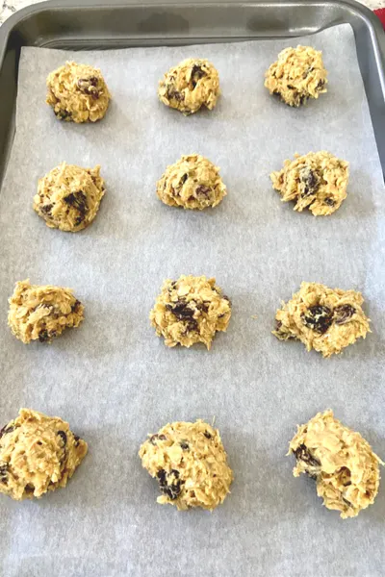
> From this vantage point, how far off is the unbaked cookie dough located at (337, 464)? Reply in plain English.
The unbaked cookie dough located at (337, 464) sits about 0.377 meters away.
> The unbaked cookie dough located at (337, 464) — how wide is it in reality? Reply in plain English.
0.047 meters wide.
